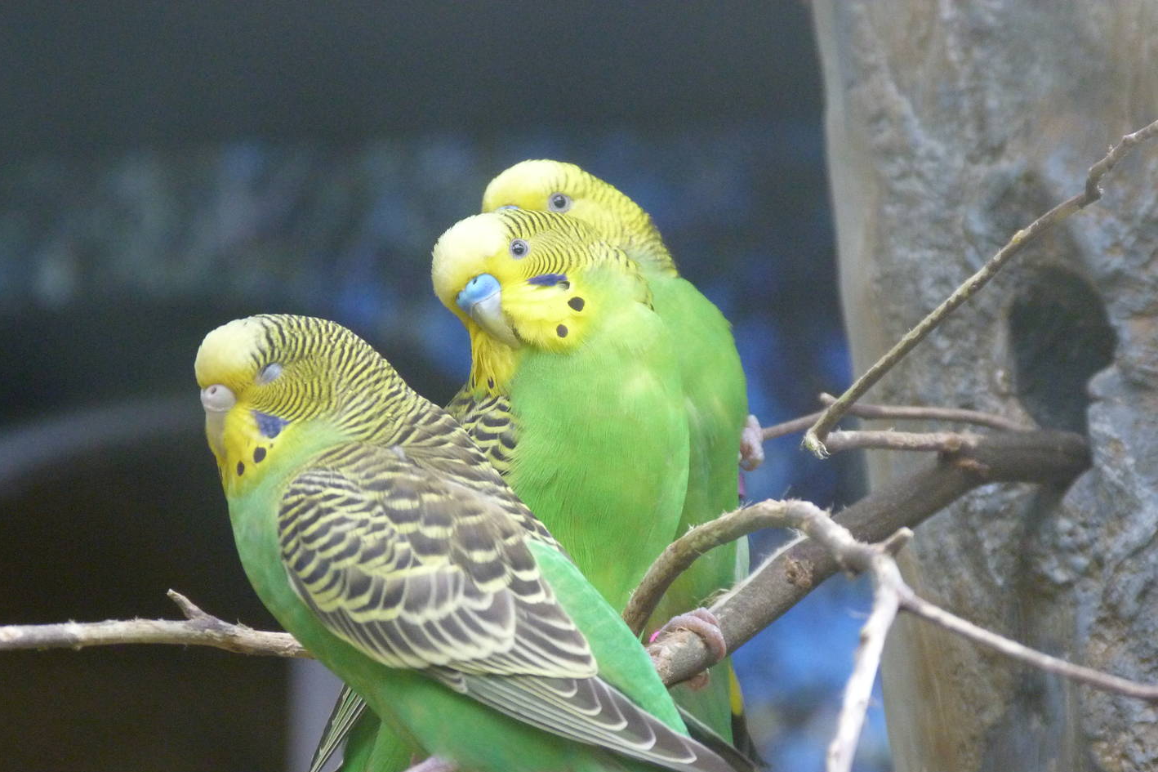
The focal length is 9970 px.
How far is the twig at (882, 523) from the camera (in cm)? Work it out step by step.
Edge pixels: (648, 651), (1072, 433)
Real size ≈ 9.8 cm
Size in pixels = √((1072 - 648)² + (651 - 433)²) = 477 px
Depth = focal length · real size / size in pixels = 9970 · 9.8 / 477 = 204.8 cm
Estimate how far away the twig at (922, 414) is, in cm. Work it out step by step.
Edge pixels: (822, 403), (1024, 427)
Real size ≈ 4.2 cm
Size in pixels = √((1024 - 822)² + (427 - 403)²) = 203 px
Depth = focal length · real size / size in pixels = 9970 · 4.2 / 203 = 206.3 cm
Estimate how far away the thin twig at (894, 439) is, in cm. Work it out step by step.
Edge pixels: (827, 440), (979, 440)
Real size ≈ 3.2 cm
Size in pixels = 979 - 827 = 152 px
Depth = focal length · real size / size in pixels = 9970 · 3.2 / 152 = 209.9 cm
